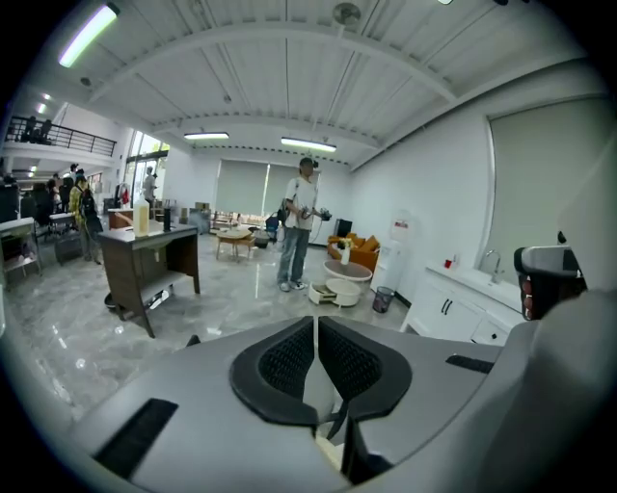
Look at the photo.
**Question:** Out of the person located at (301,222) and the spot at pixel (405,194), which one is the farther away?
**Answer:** The spot at pixel (405,194).

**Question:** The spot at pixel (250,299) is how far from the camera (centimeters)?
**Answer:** About 149.3 cm.

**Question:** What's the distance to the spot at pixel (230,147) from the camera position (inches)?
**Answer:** About 142.6 in.

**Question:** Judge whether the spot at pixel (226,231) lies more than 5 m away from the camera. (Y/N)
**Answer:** N.

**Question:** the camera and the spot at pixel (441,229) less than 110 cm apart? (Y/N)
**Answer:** N.

